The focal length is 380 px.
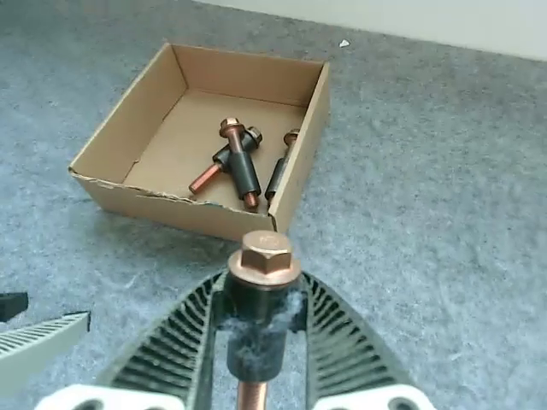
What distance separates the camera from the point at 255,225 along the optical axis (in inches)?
9.68

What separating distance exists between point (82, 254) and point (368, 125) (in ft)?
0.82

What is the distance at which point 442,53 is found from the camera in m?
0.38

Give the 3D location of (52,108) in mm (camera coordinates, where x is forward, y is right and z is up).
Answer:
(384, -229, 96)

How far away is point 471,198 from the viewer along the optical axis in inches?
11.24

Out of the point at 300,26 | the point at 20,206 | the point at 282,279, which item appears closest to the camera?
the point at 282,279

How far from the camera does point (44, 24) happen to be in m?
0.48

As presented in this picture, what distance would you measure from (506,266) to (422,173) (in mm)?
89

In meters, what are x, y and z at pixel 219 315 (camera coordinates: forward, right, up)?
(0.111, -0.018, -0.032)

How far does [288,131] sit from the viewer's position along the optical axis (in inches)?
13.25

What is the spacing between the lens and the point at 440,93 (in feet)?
1.15

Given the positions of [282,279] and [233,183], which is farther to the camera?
[233,183]

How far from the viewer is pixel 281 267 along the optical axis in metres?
0.11

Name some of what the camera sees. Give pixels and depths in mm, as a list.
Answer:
- copper bolt (258, 254): 107 mm
- black sleeve (257, 312): 109 mm

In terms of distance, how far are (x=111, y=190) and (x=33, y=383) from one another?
128 mm

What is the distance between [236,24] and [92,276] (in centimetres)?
31.9

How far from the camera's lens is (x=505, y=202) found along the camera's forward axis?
0.28 m

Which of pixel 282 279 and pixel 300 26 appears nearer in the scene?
pixel 282 279
